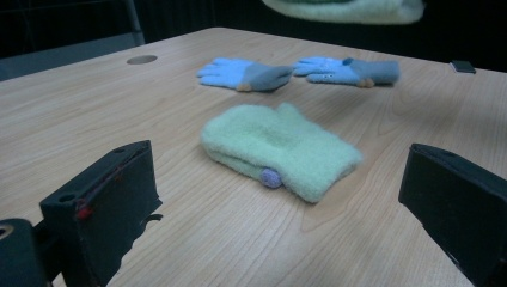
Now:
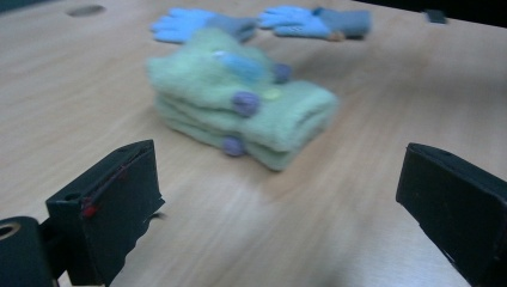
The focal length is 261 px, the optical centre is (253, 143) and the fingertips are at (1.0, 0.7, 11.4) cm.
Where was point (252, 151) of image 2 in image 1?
[289, 184]
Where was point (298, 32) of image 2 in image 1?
[330, 79]
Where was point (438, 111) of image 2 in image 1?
[472, 152]
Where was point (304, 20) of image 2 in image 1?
[335, 69]
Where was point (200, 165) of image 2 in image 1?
[241, 193]
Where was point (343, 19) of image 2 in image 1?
[372, 68]
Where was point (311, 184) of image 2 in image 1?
[347, 215]
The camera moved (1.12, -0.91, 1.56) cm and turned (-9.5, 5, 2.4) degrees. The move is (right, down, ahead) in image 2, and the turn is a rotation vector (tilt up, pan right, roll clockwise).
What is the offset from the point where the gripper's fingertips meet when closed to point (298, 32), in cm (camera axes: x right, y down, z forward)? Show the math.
Same point in image 1: (330, 79)
Lens distortion: small
Without the rotation = (330, 79) rotated by (9.5, -5, -2.4) degrees = (306, 30)
Disparity in x = 306 - 298 = 8 px, too small to triangulate
Depth ≈ 29.6 cm
Right of the camera = (x - centre x) * depth / focal length = (298 - 253) * 29.6 / 261 = 5.1 cm
Down from the camera = (y - centre y) * depth / focal length = (32 - 143) * 29.6 / 261 = -12.6 cm
Offset = (right, down, depth) - fingertips = (5.1, -12.6, 29.6) - (1.0, 0.7, 11.4) = (4.1, -13.3, 18.2) cm
Between the fingers? no
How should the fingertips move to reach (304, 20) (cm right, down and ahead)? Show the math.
Same point in image 1: (335, 69)
Lens distortion: small
Without the rotation = (335, 69) rotated by (9.5, -5, -2.4) degrees = (311, 19)
Disparity in x = 311 - 304 = 7 px, too small to triangulate
Depth ≈ 30.7 cm
Right of the camera = (x - centre x) * depth / focal length = (304 - 253) * 30.7 / 261 = 6.0 cm
Down from the camera = (y - centre y) * depth / focal length = (20 - 143) * 30.7 / 261 = -14.5 cm
Offset = (right, down, depth) - fingertips = (6.0, -14.5, 30.7) - (1.0, 0.7, 11.4) = (5.0, -15.2, 19.3) cm
Between the fingers? no
